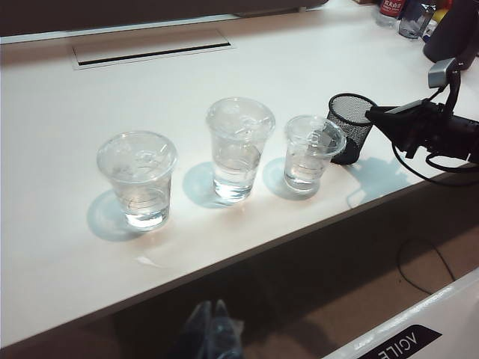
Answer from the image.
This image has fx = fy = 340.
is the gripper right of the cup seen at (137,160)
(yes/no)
yes
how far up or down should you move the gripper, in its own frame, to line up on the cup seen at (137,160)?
It's 0.105 meters down in the gripper's frame.
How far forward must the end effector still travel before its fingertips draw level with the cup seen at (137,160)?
The cup seen at (137,160) is 0.319 meters ahead.
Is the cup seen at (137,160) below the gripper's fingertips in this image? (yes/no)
No.
